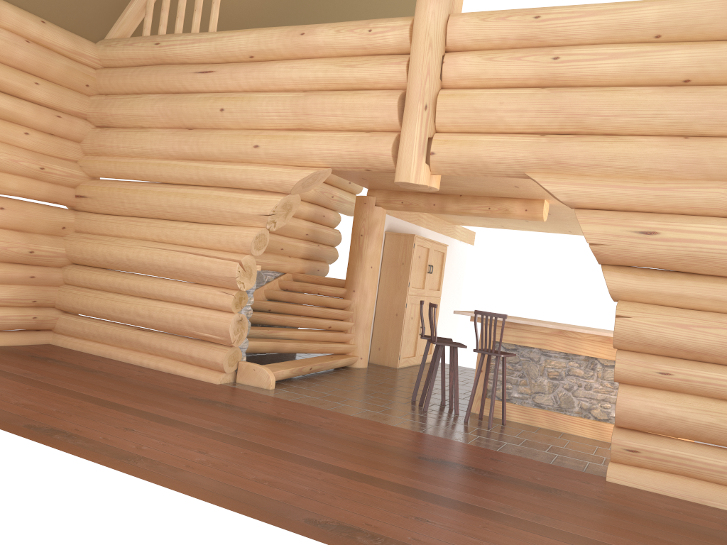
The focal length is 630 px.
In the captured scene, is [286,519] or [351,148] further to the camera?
[351,148]

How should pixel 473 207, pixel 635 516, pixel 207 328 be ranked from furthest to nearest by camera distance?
pixel 473 207 → pixel 207 328 → pixel 635 516

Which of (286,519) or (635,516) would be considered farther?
(635,516)

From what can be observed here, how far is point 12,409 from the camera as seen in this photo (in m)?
5.47

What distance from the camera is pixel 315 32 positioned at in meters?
7.47

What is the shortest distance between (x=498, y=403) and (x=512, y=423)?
32 cm

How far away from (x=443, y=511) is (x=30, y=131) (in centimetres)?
735

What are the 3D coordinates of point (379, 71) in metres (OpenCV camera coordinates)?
(0.18, -2.27, 7.09)

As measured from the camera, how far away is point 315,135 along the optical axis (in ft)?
24.2

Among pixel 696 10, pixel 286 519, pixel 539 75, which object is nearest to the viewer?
pixel 286 519

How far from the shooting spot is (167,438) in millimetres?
5192

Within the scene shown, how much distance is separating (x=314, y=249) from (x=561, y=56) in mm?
6308

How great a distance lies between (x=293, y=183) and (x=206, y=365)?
252 centimetres

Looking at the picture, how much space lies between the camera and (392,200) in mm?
10522

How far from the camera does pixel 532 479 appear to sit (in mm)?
5394

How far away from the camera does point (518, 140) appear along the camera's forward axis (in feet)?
20.7

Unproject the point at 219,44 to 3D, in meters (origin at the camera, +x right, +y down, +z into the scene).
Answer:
(-1.87, -2.95, 8.13)

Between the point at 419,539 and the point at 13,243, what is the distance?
6981 millimetres

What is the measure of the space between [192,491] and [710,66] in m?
5.58

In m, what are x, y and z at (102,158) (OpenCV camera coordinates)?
(-3.72, -1.62, 8.98)

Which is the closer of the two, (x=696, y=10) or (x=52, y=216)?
(x=696, y=10)

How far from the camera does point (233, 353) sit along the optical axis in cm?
788

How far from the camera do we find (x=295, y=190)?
7587mm
